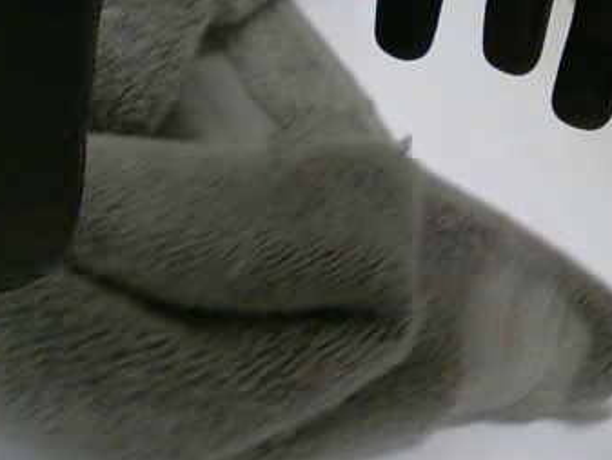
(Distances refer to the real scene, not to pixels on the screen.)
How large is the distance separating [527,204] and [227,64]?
178 millimetres

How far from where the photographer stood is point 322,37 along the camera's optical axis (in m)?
0.336

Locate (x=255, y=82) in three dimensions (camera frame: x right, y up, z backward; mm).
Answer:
(-19, 58, -290)

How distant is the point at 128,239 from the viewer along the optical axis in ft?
0.520

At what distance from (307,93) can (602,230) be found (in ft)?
0.706

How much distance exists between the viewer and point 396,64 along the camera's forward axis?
1.215ft

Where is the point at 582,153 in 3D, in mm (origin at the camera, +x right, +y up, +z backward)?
(186, 52, -462)

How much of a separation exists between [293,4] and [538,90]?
217 mm

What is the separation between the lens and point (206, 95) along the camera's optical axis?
0.886ft

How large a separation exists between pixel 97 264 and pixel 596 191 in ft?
1.199

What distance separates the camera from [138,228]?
0.159 m

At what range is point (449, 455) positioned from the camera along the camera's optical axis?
0.240 metres

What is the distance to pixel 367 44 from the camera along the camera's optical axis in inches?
14.29

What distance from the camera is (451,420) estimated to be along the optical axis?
0.814 ft

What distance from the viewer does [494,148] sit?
1.257 ft

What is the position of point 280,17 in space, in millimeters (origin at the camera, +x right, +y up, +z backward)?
(-10, 93, -319)
